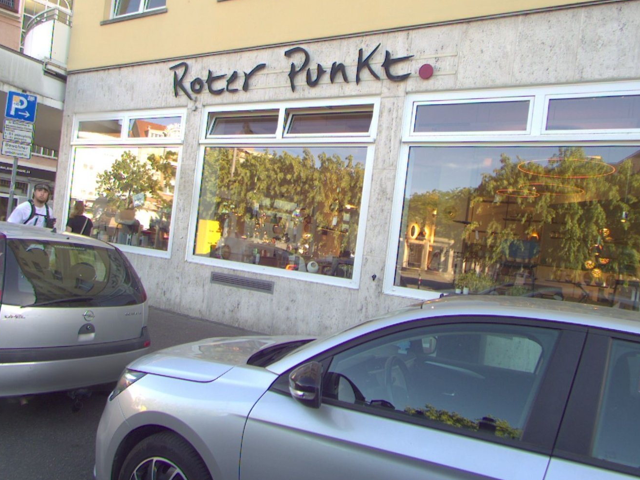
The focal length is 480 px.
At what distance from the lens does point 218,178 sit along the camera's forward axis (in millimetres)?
8624

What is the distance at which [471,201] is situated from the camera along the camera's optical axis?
37.9 ft

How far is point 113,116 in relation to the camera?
9.33 meters

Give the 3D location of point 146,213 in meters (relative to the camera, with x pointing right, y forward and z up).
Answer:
(-3.29, 8.94, 0.48)

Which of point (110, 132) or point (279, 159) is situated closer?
point (110, 132)

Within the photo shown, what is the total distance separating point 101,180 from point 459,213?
8281mm

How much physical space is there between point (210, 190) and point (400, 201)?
366 centimetres

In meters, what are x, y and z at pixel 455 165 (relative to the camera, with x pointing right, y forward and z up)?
(3.21, 11.58, 1.71)

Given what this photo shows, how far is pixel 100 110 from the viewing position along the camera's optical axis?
9.51 metres

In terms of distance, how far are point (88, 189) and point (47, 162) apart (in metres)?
18.0

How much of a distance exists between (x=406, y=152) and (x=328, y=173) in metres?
5.99

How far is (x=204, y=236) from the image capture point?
8452mm

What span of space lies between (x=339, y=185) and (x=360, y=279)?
21.4ft

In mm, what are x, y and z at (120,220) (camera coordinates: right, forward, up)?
(-3962, 9340, 374)

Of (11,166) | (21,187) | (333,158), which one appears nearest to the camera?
(333,158)

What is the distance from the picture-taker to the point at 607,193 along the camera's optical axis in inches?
493

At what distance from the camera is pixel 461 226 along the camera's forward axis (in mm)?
11399

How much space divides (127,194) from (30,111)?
3.92 metres

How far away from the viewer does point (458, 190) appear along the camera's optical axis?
1147cm

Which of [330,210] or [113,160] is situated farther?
[330,210]

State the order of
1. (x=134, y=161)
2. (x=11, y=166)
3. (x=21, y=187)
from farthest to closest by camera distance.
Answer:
(x=21, y=187), (x=11, y=166), (x=134, y=161)

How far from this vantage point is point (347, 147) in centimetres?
686

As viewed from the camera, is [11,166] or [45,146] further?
[11,166]
